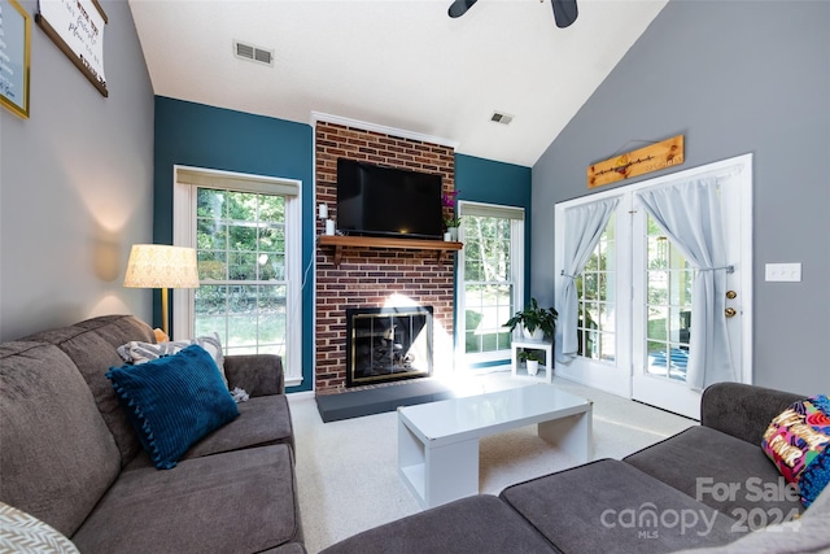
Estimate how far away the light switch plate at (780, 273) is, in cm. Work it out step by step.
Opposite edges: (764, 272), (801, 272)
True size ≈ 25.3 cm
Size in pixels = 801 - 764 = 37 px
Focal length ≈ 330 px
Distance = focal length × true size / size in pixels = 330 × 25.3 / 37 = 225.6 cm
